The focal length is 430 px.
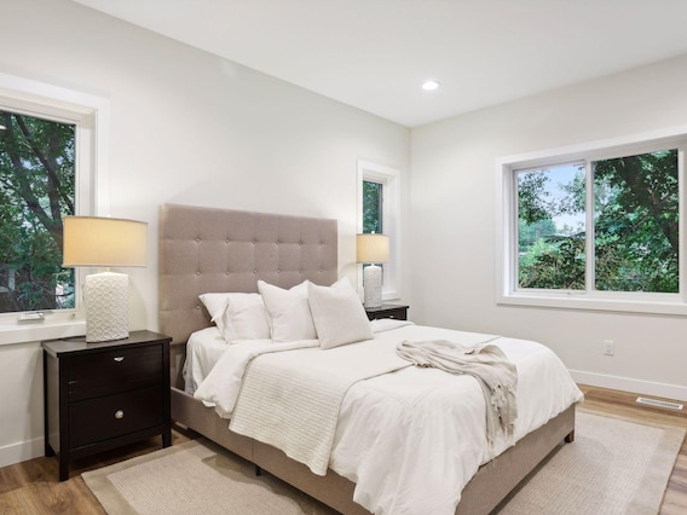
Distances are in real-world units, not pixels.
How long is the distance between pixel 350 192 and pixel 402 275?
4.08ft

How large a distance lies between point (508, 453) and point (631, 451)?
3.73 ft

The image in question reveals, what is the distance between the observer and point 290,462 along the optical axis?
2.03 m

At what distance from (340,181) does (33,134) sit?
2.56m

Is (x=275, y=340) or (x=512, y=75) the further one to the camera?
(x=512, y=75)

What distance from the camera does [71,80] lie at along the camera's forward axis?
2.63 m

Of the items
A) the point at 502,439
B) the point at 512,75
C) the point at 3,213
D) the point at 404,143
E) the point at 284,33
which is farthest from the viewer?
the point at 404,143

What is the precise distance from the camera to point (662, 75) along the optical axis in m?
3.54

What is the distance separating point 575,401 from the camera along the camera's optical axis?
103 inches

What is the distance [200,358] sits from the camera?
110 inches

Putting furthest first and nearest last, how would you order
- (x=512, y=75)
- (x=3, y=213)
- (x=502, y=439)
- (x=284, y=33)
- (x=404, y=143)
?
(x=404, y=143) → (x=512, y=75) → (x=284, y=33) → (x=3, y=213) → (x=502, y=439)

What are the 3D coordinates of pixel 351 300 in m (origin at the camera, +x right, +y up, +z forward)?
(0.05, -0.28, 2.89)

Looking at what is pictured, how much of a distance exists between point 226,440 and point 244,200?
189 centimetres

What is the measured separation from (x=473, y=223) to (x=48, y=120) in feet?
12.5

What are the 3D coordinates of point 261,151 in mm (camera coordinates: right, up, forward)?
(-696, 901, 3693)

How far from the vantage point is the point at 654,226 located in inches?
148

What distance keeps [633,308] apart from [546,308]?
70 centimetres

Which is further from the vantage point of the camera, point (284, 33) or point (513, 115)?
point (513, 115)

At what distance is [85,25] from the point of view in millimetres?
2685

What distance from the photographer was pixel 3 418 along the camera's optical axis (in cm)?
238

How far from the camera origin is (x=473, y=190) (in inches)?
184

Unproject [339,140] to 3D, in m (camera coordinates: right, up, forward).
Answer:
(-0.04, 1.17, 4.37)

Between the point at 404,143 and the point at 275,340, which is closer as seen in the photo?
the point at 275,340
